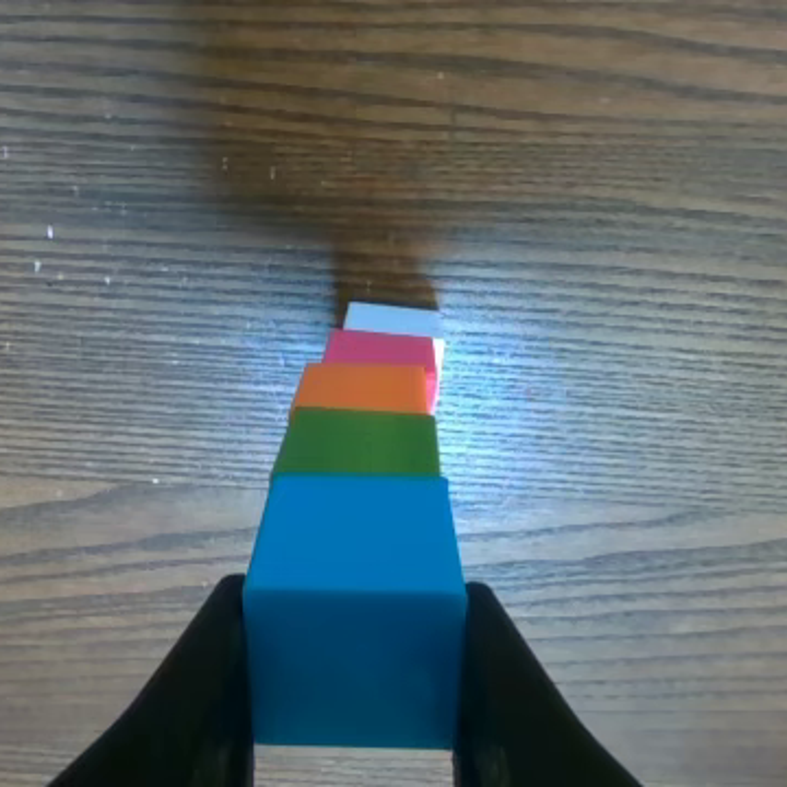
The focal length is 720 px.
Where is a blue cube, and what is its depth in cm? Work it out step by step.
Pixel: (353, 582)
Opposite edges: (245, 611), (464, 611)
Span in pixels = 464 - 245 = 219 px
Real span ~ 2.5 cm
Distance = focal length * real span / span in pixels = 720 * 2.5 / 219 = 8.2 cm
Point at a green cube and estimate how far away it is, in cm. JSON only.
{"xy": [339, 440], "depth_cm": 11.6}
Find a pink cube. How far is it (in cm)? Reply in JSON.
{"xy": [353, 346], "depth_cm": 17.0}
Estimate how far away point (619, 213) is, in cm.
19.0
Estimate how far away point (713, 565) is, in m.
0.230
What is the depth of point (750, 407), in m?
0.209
